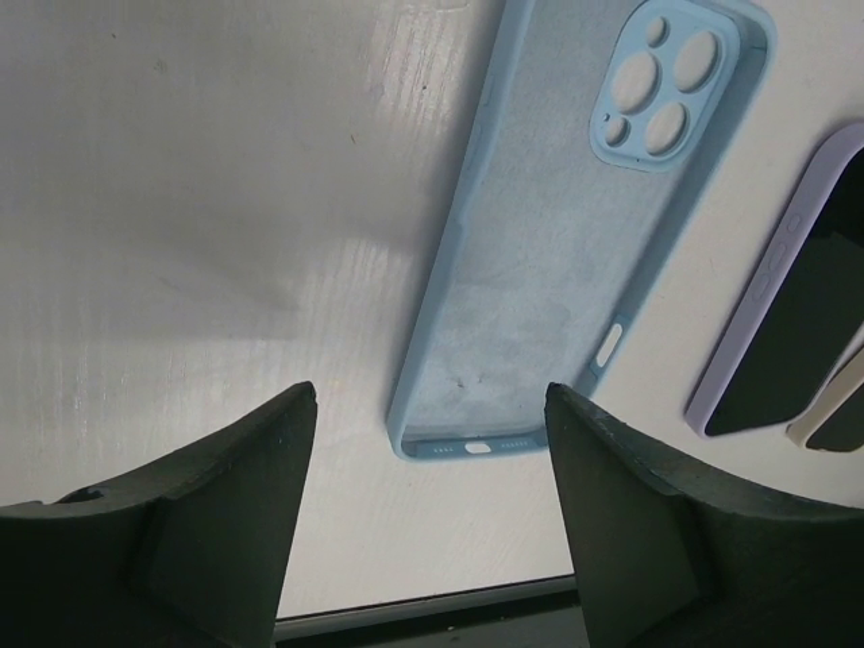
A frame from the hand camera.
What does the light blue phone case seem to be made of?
It seems to be made of a soft, flexible material such as silicone, with a fabric-like lining.
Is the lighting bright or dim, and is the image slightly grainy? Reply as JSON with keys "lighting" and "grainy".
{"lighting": "dim", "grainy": true}
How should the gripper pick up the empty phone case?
Grip it gently by a side wall, since it looks flexible and could bend if squeezed hard.
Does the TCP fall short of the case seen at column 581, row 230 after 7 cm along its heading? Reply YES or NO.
NO.
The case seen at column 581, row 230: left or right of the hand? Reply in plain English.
Right!
